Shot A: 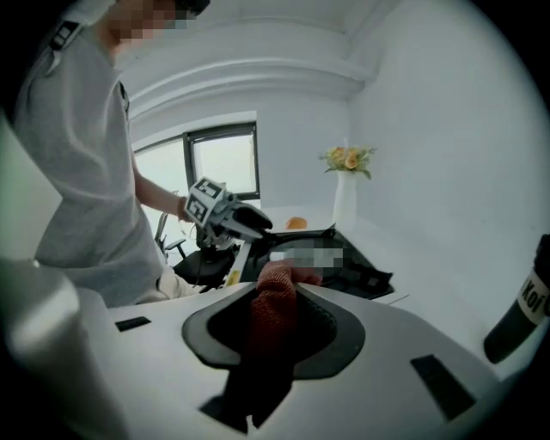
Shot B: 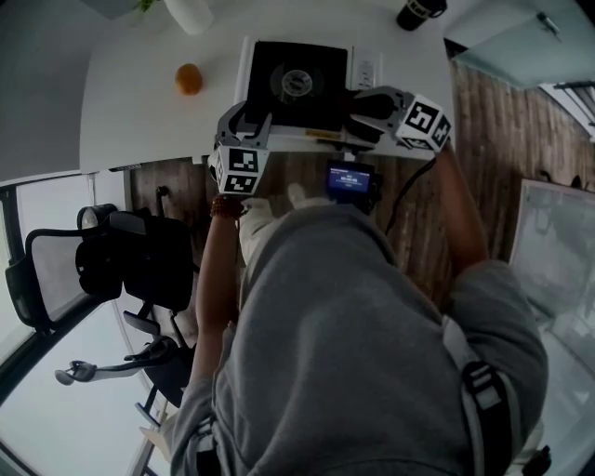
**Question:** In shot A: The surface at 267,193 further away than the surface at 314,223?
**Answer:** Yes

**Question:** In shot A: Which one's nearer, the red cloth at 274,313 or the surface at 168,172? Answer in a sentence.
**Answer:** Looking at the red cloth at 274,313 and the surface at 168,172, what sits nearer the lens is the red cloth at 274,313.

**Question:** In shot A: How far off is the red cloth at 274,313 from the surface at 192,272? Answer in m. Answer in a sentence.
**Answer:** The straight-line distance between the surface at 192,272 and the red cloth at 274,313 is 1.166 meters.

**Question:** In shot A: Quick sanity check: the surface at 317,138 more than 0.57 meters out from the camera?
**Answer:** Yes

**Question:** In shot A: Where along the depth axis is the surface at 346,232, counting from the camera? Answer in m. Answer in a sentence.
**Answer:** The camera is separated from the surface at 346,232 by 0.487 meters.

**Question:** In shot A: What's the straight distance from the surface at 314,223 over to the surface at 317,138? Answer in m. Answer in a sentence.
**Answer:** Between the surface at 314,223 and the surface at 317,138, the distance is 1.122 meters.

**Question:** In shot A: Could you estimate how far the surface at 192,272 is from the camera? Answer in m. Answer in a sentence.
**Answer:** The camera sees the surface at 192,272 at a depth of 0.937 meters.

